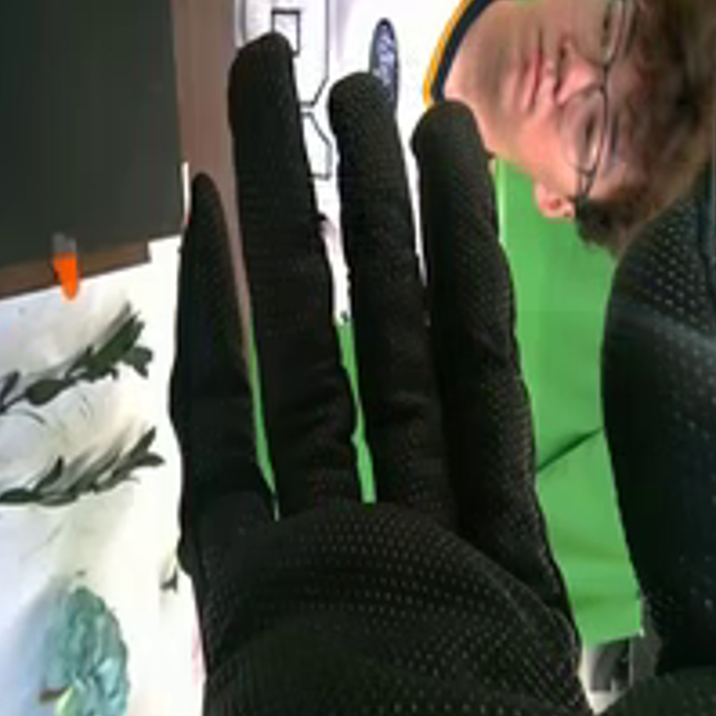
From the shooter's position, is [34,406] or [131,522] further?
[131,522]

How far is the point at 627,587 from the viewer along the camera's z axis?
1299mm

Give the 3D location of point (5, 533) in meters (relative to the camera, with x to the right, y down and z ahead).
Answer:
(-0.146, 0.041, 0.174)

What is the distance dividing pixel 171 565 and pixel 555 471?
1.283 metres

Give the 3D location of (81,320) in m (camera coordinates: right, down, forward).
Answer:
(-0.143, -0.011, 0.214)

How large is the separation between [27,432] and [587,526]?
4.795 feet

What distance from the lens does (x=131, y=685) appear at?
0.808 feet

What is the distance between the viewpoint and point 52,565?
196 millimetres

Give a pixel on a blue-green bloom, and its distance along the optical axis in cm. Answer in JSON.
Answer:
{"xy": [88, 659], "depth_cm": 18.4}

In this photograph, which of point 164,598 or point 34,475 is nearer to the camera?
point 34,475

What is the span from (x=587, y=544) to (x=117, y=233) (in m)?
1.438

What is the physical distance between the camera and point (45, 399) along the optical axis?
0.631 ft

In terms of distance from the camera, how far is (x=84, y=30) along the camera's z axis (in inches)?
8.58

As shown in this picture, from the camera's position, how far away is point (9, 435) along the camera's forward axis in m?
0.175

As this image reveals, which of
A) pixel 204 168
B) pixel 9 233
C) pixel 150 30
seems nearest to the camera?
pixel 9 233

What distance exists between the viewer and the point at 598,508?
1300 mm

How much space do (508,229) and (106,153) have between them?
1.235 meters

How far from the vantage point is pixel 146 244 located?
10.61 inches
